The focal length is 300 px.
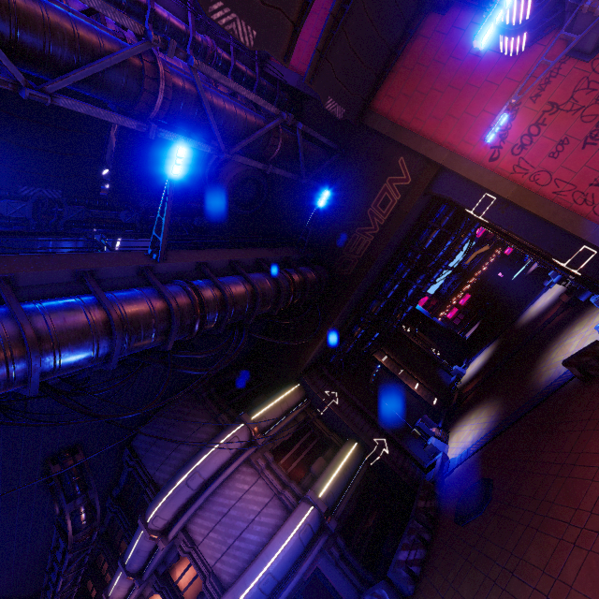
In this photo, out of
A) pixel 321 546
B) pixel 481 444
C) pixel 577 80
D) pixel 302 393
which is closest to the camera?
pixel 577 80

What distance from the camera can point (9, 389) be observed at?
5.87 m

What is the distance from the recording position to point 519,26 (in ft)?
26.5

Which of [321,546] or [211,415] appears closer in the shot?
[321,546]

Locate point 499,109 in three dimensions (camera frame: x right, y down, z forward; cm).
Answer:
(655, -624, 981)

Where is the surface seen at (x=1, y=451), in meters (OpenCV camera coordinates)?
(-9.46, 4.83, 9.51)

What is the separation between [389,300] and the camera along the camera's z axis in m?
18.7

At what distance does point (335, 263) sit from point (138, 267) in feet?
32.9

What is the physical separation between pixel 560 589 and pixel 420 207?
13.5 meters

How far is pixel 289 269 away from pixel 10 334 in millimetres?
10066

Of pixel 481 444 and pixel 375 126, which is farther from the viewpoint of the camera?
pixel 481 444

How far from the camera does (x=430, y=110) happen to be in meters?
10.9

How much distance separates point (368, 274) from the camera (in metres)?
15.3

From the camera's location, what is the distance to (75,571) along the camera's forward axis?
13477mm

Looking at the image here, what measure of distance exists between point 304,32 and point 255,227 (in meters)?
9.82

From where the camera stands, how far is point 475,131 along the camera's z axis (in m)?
10.2

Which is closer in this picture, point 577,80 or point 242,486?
point 577,80

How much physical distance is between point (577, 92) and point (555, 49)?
146 centimetres

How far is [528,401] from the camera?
13.9 meters

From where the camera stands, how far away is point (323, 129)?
15.6 m

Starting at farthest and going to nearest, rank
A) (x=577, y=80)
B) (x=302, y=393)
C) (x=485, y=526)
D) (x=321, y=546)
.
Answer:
1. (x=302, y=393)
2. (x=321, y=546)
3. (x=485, y=526)
4. (x=577, y=80)

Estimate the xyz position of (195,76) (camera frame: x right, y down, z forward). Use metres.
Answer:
(-2.69, -5.76, 7.73)

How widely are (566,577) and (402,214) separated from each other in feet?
40.2
